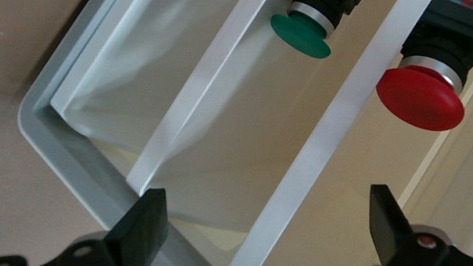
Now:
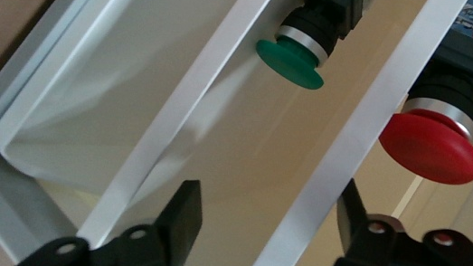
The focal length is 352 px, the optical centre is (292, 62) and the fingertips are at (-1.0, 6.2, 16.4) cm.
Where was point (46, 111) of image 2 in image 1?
[94, 83]
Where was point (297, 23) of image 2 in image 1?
out of view
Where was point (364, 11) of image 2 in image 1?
out of view
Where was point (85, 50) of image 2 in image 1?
[123, 30]
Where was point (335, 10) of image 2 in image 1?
out of view
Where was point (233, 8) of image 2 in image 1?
out of view
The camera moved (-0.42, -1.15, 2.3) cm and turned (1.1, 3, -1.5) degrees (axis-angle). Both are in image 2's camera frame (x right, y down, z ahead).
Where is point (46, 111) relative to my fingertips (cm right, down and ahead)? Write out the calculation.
Same point in image 1: (94, 83)
Lens distortion: small
Without the rotation = (94, 83) rotated by (-1.1, -3, 1.5) degrees = (68, 85)
Disparity in y = 85 - 111 = -26 px
Pixels from centre = 85 - 62 = 23 px
Depth = (focal length * move down - pixels from centre * move ahead) / disparity = (352 * (-1.15) - 23 * 2.3) / (-26) = (-404.8 - 52.9) / (-26) = -457.7 / (-26) = 17.6 cm
Right of the camera = (x - centre x) * depth / focal length = (46 - 292) * 17.6 / 352 = -12.3 cm
Down from the camera = (y - centre y) * depth / focal length = (111 - 62) * 17.6 / 352 = 2.5 cm
From the fingertips = (right, down, depth) - fingertips = (-12.3, 2.5, 17.6) - (-1.0, 6.2, 16.4) = (-11.3, -3.7, 1.2) cm
Between the fingers? no
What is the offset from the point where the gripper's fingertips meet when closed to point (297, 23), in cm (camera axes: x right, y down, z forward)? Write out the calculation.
Same point in image 1: out of view, so can't triangulate
Estimated depth: about 16.5 cm
Right of the camera = (x - centre x) * depth / focal length = (297 - 292) * 16.5 / 352 = 0.2 cm
Down from the camera = (y - centre y) * depth / focal length = (23 - 62) * 16.5 / 352 = -1.8 cm
From the fingertips = (right, down, depth) - fingertips = (0.2, -1.8, 16.5) - (-1.0, 6.2, 16.4) = (1.2, -8.0, 0.1) cm
Between the fingers? no
